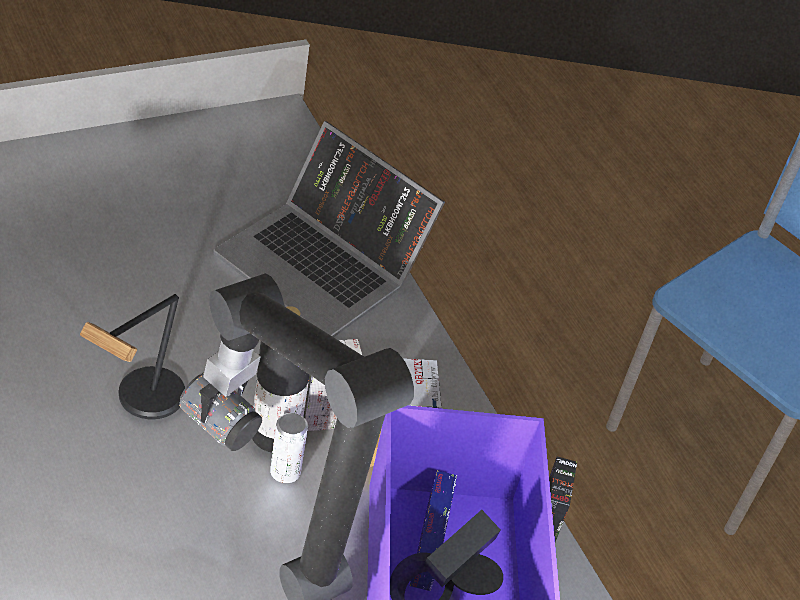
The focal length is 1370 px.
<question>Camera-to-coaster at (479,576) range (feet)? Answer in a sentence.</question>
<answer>The coaster at (479,576) sits 6.9 feet from the camera.</answer>
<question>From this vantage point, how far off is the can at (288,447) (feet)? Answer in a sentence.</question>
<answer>Relative to the camera, the can at (288,447) sits at a depth of 7.5 feet.</answer>
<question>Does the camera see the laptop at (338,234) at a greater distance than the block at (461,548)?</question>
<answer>yes</answer>
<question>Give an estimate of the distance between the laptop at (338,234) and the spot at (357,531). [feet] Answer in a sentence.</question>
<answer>Taking depth into account, the laptop at (338,234) and the spot at (357,531) are 2.3 feet apart.</answer>
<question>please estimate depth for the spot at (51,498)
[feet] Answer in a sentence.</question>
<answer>From the lens, the spot at (51,498) is about 7.5 feet away.</answer>
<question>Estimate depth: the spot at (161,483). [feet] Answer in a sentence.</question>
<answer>Seen from the camera, the spot at (161,483) lies at a depth of 7.6 feet.</answer>
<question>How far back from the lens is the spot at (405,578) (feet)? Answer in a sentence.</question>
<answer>The spot at (405,578) lies at roughly 7.1 feet from the camera.</answer>
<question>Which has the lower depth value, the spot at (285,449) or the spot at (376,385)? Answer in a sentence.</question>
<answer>Of the spot at (285,449) and the spot at (376,385), nearest the camera position is the spot at (376,385).</answer>
